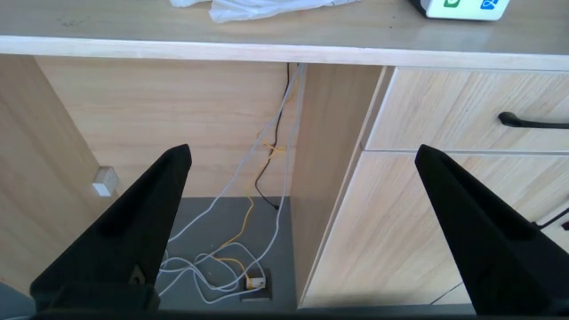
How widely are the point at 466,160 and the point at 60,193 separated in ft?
3.433

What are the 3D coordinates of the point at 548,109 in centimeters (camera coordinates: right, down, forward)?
(31.5, -7.0, 35.9)

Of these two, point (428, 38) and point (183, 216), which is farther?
point (183, 216)

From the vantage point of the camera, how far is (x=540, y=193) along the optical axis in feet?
1.640

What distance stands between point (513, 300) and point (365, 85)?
32.3 cm

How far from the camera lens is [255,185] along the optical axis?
1223mm

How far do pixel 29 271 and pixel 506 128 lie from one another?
1104mm

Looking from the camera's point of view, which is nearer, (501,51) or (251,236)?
(501,51)

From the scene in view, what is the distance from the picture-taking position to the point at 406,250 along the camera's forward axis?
64.4cm

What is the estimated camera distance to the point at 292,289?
106.6cm

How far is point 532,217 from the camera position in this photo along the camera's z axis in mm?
562

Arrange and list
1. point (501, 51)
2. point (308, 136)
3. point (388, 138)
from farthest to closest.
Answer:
point (308, 136) → point (388, 138) → point (501, 51)

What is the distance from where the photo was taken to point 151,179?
0.101 meters

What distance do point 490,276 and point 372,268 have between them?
67.6 cm

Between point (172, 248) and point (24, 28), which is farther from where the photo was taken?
point (172, 248)

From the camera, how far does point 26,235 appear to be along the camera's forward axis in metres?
0.787

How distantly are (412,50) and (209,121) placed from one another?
2.533 feet

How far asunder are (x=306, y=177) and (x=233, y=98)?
0.328m

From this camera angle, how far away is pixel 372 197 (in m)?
0.486

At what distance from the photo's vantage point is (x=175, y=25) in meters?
0.297

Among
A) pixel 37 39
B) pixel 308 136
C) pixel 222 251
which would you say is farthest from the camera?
pixel 222 251

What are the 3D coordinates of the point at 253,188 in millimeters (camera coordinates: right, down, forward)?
(-129, 87, 1238)

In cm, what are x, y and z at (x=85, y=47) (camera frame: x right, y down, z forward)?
(-18.1, -11.0, 27.0)
